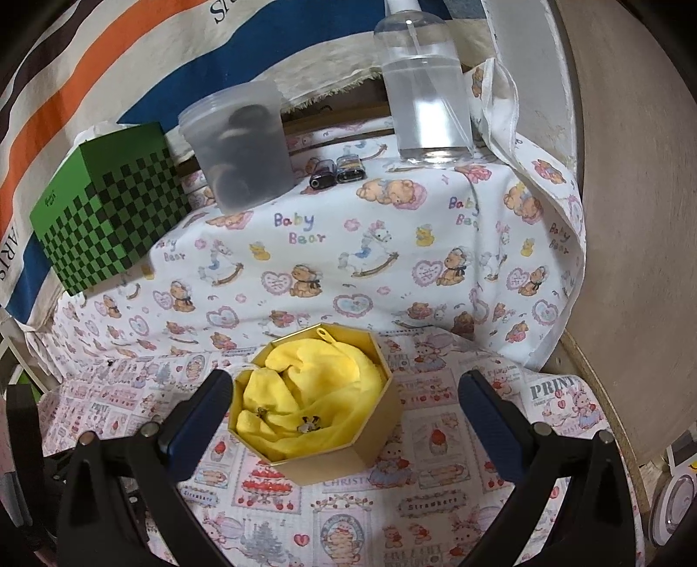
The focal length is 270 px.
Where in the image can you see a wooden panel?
(632,218)

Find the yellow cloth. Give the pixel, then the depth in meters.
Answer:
(318,371), 0.210 meters

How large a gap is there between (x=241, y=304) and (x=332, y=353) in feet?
0.334

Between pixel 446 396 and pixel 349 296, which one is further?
pixel 349 296

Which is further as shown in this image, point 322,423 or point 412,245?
point 412,245

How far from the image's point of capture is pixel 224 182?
0.634ft

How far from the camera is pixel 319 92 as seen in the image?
0.195m

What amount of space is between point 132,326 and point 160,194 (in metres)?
0.169

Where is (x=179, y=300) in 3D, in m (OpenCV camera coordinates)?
(-0.171, 0.007, 0.236)

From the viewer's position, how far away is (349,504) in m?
0.132

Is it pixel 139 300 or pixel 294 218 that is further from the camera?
pixel 139 300

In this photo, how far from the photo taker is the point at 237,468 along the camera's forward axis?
164mm

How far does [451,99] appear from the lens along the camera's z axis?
0.166 meters

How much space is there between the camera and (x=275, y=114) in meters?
0.181

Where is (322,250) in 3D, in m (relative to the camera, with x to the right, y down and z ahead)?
(-0.018, -0.034, 0.201)

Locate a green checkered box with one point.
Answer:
(105, 210)

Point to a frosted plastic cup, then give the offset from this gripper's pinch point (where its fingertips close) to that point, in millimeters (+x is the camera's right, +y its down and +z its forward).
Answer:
(244, 144), offset (-82, -155, 48)

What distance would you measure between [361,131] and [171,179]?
227 millimetres

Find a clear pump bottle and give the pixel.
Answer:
[425,96]

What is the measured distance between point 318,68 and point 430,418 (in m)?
0.308

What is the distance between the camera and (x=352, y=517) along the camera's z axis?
0.124 m

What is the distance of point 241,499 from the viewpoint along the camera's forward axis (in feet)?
0.463
